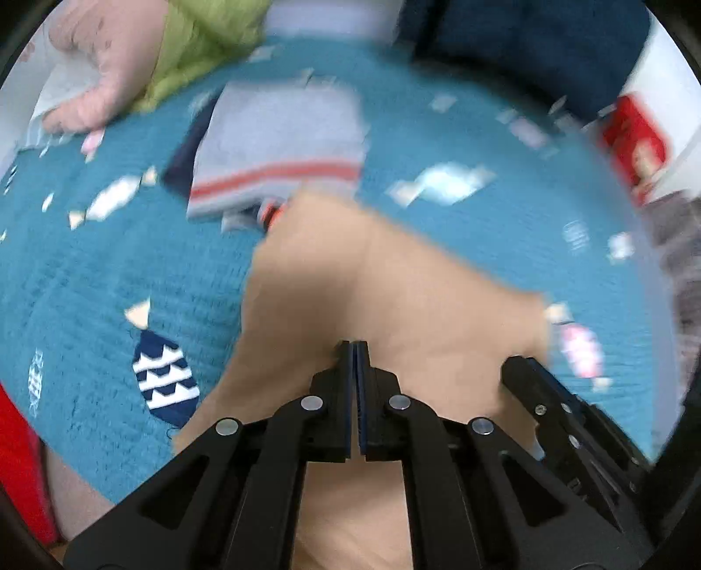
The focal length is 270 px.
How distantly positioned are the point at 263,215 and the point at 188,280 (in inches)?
4.19

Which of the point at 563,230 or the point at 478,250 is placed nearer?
the point at 478,250

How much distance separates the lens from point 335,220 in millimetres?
150

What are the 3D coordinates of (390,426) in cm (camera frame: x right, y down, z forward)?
(1.1, 4.2, 6.9)

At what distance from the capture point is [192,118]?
1.198ft

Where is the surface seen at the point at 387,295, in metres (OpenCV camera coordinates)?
(0.019, 0.007, 0.142)

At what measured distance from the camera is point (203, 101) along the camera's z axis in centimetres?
39.2

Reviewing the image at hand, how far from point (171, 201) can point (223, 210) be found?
103 millimetres

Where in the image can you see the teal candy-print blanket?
[110,262]

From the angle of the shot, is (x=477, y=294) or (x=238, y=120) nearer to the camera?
(x=477, y=294)

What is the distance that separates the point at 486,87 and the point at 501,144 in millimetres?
378

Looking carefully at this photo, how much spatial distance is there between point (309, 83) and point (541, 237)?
0.529 m

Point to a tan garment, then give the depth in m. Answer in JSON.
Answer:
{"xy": [394, 285], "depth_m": 0.144}

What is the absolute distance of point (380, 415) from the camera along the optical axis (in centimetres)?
7.3

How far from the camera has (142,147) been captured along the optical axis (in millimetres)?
325

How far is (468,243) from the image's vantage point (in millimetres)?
315

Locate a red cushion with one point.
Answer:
[635,140]

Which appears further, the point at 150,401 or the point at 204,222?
the point at 204,222

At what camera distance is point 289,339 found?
12.5cm

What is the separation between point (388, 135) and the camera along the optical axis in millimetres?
387
